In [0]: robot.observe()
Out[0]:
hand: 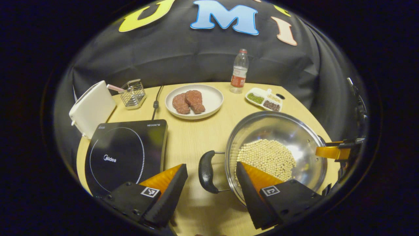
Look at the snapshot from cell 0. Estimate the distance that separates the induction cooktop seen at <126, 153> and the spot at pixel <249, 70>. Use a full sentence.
The distance from the induction cooktop seen at <126, 153> to the spot at pixel <249, 70> is 66.4 centimetres.

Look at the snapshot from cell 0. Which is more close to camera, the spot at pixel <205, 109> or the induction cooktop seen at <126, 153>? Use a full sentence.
Between the induction cooktop seen at <126, 153> and the spot at pixel <205, 109>, the nearer to the camera turns out to be the induction cooktop seen at <126, 153>.

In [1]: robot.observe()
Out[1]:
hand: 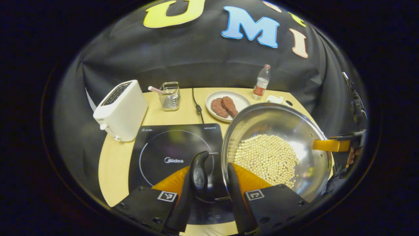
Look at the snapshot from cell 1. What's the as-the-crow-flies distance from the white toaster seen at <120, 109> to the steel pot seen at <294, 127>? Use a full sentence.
The distance of the white toaster seen at <120, 109> from the steel pot seen at <294, 127> is about 53.1 centimetres.

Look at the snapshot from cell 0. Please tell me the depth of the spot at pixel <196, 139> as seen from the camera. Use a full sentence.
The camera sees the spot at pixel <196, 139> at a depth of 27.7 centimetres.

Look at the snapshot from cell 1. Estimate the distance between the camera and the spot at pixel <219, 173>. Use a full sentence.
The spot at pixel <219, 173> is at a depth of 20.9 centimetres.

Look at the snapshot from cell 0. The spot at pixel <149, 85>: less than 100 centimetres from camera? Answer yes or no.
Yes.

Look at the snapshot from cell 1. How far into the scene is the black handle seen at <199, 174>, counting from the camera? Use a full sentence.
Seen from the camera, the black handle seen at <199, 174> lies at a depth of 11.4 centimetres.

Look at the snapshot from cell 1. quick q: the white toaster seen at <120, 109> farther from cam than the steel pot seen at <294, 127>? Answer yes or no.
Yes.

